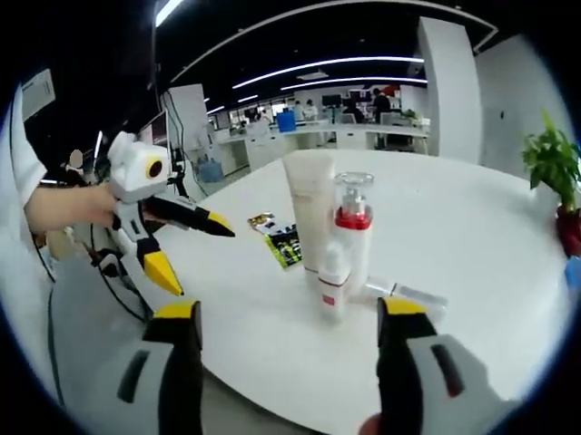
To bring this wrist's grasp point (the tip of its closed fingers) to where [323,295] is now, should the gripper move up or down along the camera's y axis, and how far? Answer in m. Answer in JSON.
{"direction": "down", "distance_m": 0.030}

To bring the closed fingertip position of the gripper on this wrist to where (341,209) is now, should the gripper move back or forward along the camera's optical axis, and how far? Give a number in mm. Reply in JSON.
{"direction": "forward", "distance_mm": 67}

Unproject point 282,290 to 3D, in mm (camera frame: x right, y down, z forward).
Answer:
(-10, 112, 272)

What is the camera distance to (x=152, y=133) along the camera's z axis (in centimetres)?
57.3

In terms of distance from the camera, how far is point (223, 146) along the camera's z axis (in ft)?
11.350

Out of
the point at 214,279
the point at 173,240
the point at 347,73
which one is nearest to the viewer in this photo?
the point at 214,279

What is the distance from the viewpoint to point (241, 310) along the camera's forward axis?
0.813ft

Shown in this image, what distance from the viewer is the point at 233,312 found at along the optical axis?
24.5cm

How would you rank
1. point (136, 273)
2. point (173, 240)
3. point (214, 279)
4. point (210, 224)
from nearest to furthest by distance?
point (210, 224) → point (214, 279) → point (136, 273) → point (173, 240)

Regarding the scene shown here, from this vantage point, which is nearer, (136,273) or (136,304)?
(136,304)

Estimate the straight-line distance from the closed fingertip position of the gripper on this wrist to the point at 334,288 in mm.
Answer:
60

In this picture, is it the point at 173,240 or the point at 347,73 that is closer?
the point at 173,240

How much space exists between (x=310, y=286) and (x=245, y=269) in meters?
0.122

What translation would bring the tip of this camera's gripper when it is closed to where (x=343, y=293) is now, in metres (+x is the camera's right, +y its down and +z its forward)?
(0.045, 0.024, 0.054)

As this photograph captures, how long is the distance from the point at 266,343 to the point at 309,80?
19.601 ft

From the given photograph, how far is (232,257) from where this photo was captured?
1.173 ft

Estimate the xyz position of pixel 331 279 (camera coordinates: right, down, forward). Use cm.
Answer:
(4.1, 6.0, 17.2)

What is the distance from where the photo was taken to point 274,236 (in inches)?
15.64

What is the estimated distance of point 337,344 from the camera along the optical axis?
0.182 m

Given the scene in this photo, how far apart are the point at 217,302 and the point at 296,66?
5.335 m

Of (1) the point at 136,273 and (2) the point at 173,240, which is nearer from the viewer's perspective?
(1) the point at 136,273

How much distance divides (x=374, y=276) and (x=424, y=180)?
0.507 metres

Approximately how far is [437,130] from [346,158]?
2.041 metres

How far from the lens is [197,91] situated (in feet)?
11.939

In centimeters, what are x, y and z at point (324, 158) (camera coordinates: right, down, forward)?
(3.5, -5.9, 18.3)

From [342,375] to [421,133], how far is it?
8.664 feet

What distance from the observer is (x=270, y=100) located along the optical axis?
489.8cm
